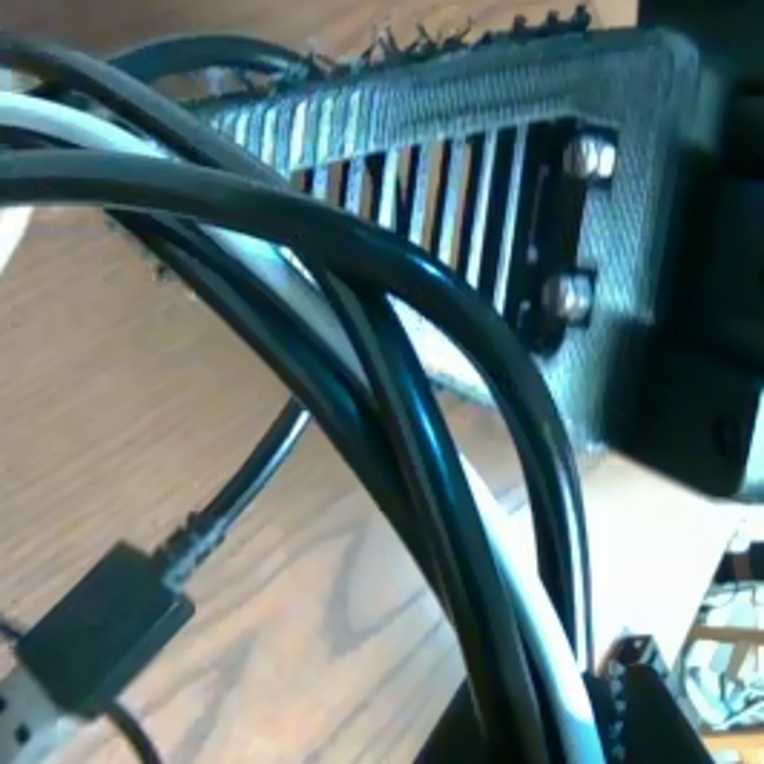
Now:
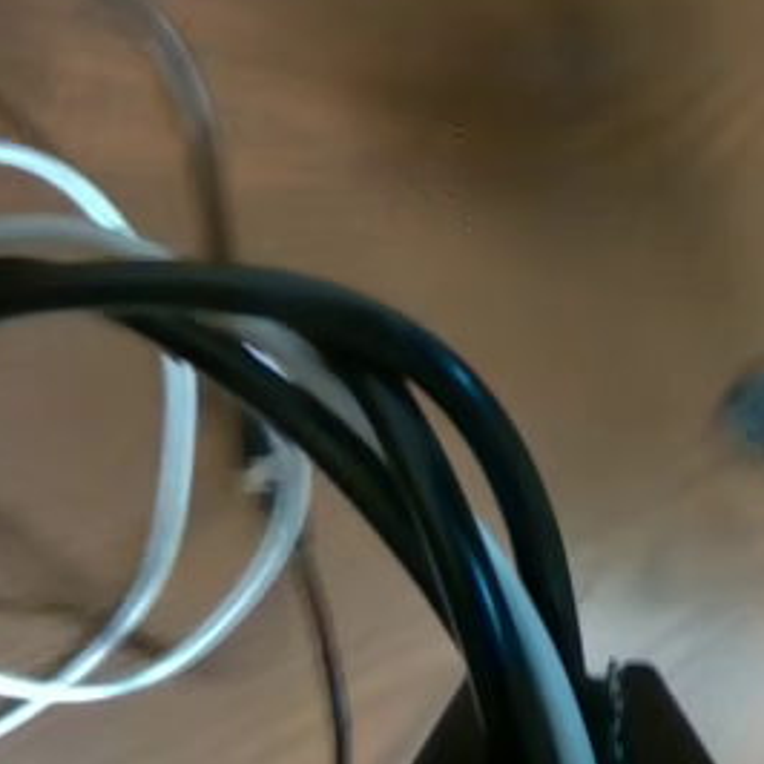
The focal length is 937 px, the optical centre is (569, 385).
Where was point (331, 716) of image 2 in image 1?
[119, 727]
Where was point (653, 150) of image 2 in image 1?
hidden
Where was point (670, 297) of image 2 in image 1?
hidden
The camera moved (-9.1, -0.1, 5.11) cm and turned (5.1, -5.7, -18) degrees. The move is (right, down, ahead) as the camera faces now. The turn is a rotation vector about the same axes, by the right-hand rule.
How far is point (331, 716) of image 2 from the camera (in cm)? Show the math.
Same point in image 1: (119, 727)
Lens distortion: small
Corrected for the turn = (119, 727) rotated by (-5.1, 5.7, 18) degrees = (123, 663)
Shift in x = 123 − 331 = -208 px
Pixels from centre = 123 − 569 = -446 px
Depth = (focal length × move right − pixels from centre × move ahead) ÷ shift = (937 × (-9.1) − (-446) × 5.11) ÷ (-208) = (-8526.7 − (-2279.06)) ÷ (-208) = -6247.64 ÷ (-208) = 30.0 cm
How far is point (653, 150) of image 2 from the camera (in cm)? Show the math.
Same point in image 1: hidden, so can't triangulate
Estimated depth ≈ 45.2 cm
